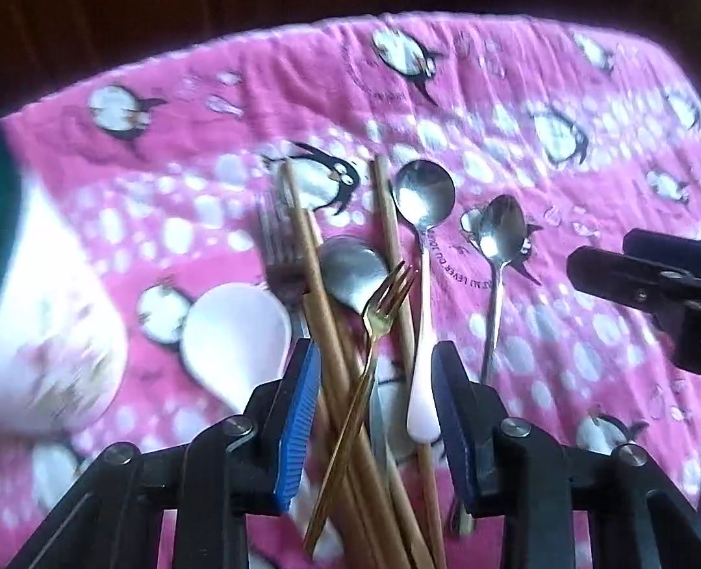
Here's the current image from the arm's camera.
Measured from the camera, the farther of the white ceramic spoon at (236, 333) and the white-handled steel spoon at (422, 204) is the white-handled steel spoon.
Measured from the camera, the farther of the gold fork at (379, 326) and the surface at (664, 202) is the surface at (664, 202).
Measured from the camera, the farther of the dark fork at (278, 256) and the pink penguin cloth at (510, 107) is the pink penguin cloth.
Measured from the camera, the farther of the surface at (173, 356) and the surface at (574, 473) is the surface at (173, 356).
